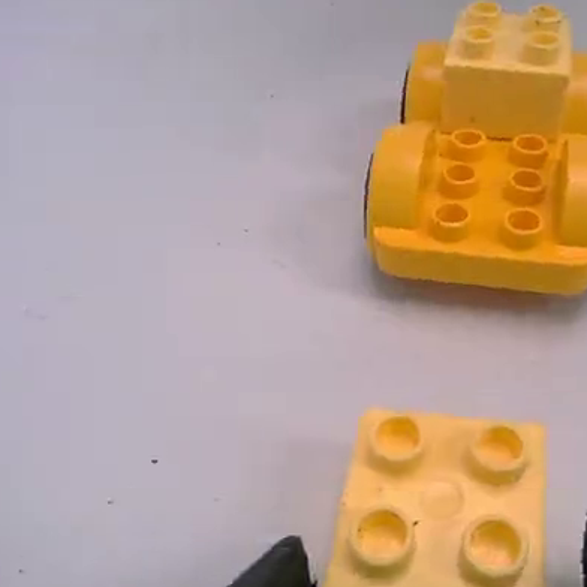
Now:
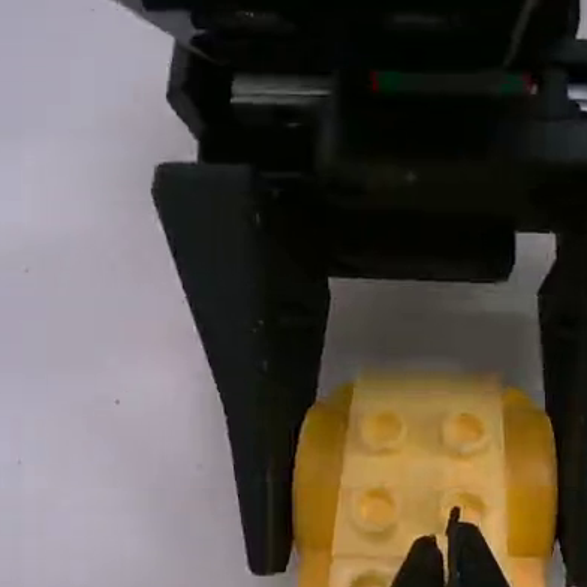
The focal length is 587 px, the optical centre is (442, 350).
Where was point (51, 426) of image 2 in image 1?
[229, 112]
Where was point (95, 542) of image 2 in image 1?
[263, 168]
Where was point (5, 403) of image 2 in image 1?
[193, 100]
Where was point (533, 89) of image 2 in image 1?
out of view
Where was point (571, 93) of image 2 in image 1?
out of view
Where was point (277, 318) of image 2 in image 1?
out of view
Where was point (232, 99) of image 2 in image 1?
out of view
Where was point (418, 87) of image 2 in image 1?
out of view
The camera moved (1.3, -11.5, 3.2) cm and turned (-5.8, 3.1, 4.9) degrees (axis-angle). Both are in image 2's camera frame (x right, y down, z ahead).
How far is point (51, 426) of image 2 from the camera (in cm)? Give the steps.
In image 1: (229, 112)
Lens distortion: small
Corrected for the turn = (229, 112) rotated by (5.8, -3.1, -4.9) degrees = (157, 55)
Parallax in y = 55 - 426 = -371 px
Pixels from centre = 55 - 350 = -295 px
Depth = (focal length * move down - pixels from centre * move ahead) / parallax = (587 * (-11.5) - (-295) * 3.2) / (-371) = (-6750.5 - (-944)) / (-371) = -5806.5 / (-371) = 15.7 cm
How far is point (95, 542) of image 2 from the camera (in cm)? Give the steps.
In image 1: (263, 168)
Lens distortion: small
Corrected for the turn = (263, 168) rotated by (5.8, -3.1, -4.9) degrees = (202, 115)
Parallax in y = 115 - 542 = -427 px
Pixels from centre = 115 - 350 = -235 px
Depth = (focal length * move down - pixels from centre * move ahead) / parallax = (587 * (-11.5) - (-235) * 3.2) / (-427) = (-6750.5 - (-752)) / (-427) = -5998.5 / (-427) = 14.0 cm
